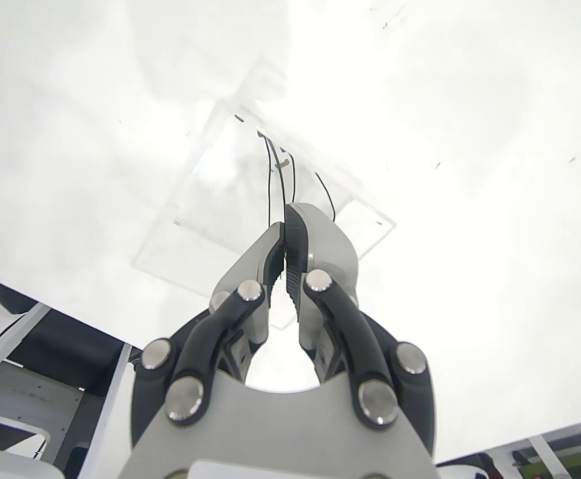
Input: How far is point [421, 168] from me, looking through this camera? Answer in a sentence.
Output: I'd say 6 inches.
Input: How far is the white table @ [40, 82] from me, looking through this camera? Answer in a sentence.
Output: I'd say 4 inches.
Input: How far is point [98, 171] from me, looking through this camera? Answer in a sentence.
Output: I'd say 5 inches.
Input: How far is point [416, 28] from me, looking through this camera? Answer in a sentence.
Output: I'd say 4 inches.
